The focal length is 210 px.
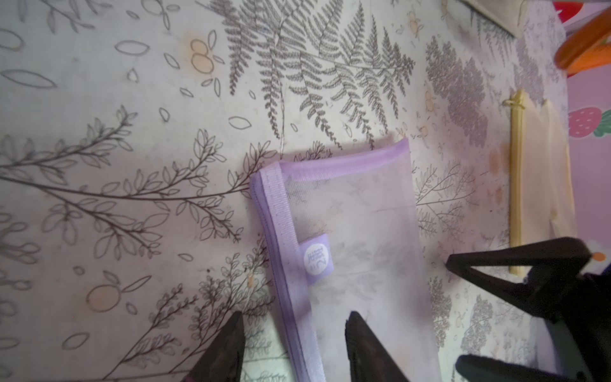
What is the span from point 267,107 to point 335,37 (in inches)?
2.66

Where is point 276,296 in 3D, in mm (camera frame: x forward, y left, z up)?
(107, 11, -46)

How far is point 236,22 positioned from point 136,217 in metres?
0.09

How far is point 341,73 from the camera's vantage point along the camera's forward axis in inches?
5.29

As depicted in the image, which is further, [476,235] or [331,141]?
[476,235]

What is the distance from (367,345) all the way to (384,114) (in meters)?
0.14

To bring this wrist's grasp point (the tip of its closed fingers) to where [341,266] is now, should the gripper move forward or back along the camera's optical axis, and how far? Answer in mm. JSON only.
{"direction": "forward", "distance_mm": 32}

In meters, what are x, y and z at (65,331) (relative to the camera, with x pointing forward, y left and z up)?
(0.070, 0.077, -0.041)

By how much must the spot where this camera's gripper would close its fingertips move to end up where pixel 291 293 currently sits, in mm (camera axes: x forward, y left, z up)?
(5, 3, 9)

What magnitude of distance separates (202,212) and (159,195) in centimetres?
1.7

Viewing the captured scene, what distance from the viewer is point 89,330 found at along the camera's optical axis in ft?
0.24

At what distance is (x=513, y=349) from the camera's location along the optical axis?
0.26m

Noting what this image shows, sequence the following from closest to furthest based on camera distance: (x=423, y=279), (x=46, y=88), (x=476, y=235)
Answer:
(x=46, y=88), (x=423, y=279), (x=476, y=235)

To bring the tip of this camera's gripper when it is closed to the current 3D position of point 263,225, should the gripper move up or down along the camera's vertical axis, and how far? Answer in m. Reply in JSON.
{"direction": "up", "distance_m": 0.038}

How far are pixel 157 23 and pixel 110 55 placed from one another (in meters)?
0.02

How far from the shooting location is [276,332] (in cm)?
10.5

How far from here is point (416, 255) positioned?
16.7cm

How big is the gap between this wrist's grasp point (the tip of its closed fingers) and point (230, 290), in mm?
33

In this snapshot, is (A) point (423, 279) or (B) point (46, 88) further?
(A) point (423, 279)

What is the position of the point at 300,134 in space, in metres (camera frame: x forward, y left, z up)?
(0.118, -0.001, 0.033)

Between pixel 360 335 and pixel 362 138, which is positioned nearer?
pixel 360 335

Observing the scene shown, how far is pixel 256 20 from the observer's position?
0.11 meters

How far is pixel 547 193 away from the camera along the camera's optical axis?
31.0 cm

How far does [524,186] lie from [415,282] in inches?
9.33

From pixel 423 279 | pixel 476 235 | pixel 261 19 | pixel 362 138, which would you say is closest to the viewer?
pixel 261 19

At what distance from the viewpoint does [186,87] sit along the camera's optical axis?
0.09 metres

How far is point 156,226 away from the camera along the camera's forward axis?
0.08 m
